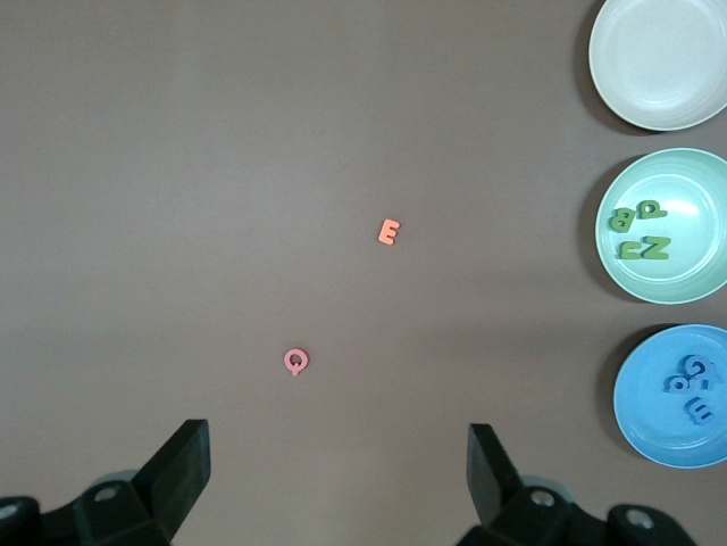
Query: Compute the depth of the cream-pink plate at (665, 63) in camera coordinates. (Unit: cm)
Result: I'd estimate 55.8 centimeters.
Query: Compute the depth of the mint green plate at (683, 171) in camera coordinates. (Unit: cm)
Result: I'd estimate 56.4 centimeters.
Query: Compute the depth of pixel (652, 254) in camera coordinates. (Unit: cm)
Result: I'd estimate 57.5 centimeters.
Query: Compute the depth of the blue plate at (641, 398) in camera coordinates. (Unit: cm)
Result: I'd estimate 60.1 centimeters.
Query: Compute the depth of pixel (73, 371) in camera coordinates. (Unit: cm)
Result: I'd estimate 64.7 centimeters.
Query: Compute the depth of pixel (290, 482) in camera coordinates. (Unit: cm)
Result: I'd estimate 64.8 centimeters.
